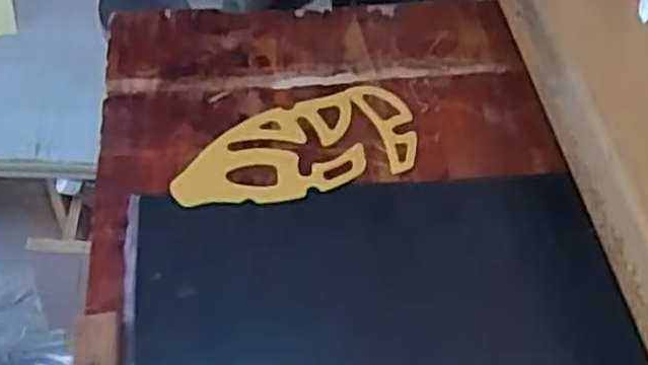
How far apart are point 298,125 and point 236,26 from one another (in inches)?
5.95

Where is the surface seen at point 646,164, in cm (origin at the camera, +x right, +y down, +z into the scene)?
(23.1, -1.3, 58.0)

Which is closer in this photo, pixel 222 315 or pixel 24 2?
pixel 222 315

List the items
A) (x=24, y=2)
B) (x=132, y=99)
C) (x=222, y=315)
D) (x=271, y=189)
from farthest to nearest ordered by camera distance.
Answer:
(x=24, y=2) > (x=132, y=99) > (x=271, y=189) > (x=222, y=315)

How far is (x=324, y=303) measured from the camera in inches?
25.13

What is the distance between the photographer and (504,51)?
0.854 meters

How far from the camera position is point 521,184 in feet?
2.324

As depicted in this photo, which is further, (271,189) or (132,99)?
(132,99)

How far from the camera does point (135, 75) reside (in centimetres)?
79.3

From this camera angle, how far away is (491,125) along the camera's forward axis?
2.454ft

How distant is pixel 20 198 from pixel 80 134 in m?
0.458

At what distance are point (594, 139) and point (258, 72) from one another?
341 mm

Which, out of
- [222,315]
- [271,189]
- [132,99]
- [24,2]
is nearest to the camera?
[222,315]

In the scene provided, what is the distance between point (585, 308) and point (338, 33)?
0.384 metres

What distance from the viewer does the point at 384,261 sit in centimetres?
66.0

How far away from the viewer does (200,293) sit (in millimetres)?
638

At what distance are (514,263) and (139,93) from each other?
0.388 metres

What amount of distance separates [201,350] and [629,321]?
316 millimetres

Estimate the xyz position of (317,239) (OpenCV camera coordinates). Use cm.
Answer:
(-0.6, 4.8, 67.5)

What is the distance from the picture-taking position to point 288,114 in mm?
762

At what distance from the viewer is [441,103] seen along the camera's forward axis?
77.6cm

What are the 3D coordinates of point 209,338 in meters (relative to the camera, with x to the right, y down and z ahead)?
(-0.088, 0.119, 0.619)

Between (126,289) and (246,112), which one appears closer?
(126,289)
